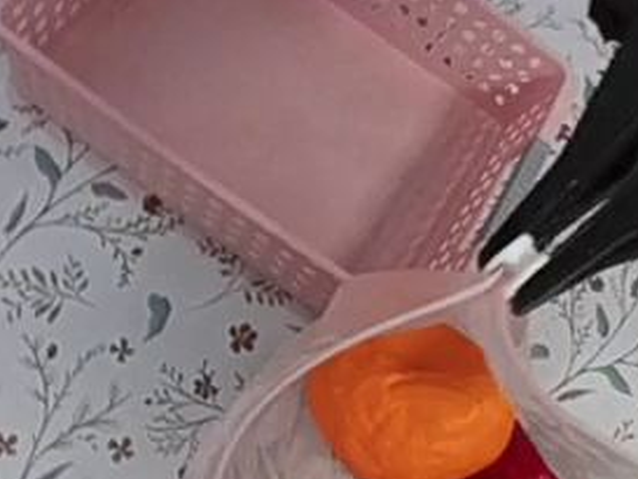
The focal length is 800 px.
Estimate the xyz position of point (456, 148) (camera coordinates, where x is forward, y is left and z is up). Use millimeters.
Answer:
(525, -92, 60)

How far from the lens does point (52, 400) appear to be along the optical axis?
0.409 metres

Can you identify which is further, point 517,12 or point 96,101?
point 517,12

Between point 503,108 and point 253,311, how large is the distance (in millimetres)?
218

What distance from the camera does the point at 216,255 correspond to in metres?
0.461

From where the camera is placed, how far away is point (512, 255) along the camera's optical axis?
0.193 metres

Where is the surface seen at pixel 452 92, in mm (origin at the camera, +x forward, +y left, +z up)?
(539, -92, 101)

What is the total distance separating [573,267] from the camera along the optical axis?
0.191m

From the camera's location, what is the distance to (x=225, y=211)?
40.5 centimetres

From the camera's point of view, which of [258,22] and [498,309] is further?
[258,22]

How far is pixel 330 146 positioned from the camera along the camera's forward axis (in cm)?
50.1

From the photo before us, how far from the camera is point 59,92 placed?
403 millimetres

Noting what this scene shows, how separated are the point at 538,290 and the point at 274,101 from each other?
332 millimetres

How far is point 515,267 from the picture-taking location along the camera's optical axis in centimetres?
19.3

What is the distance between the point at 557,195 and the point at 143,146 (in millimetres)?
246

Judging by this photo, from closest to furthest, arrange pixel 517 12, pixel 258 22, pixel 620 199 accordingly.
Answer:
1. pixel 620 199
2. pixel 258 22
3. pixel 517 12

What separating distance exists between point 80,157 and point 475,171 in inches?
9.78

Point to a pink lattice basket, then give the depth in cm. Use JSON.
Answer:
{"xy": [171, 169], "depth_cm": 39.4}
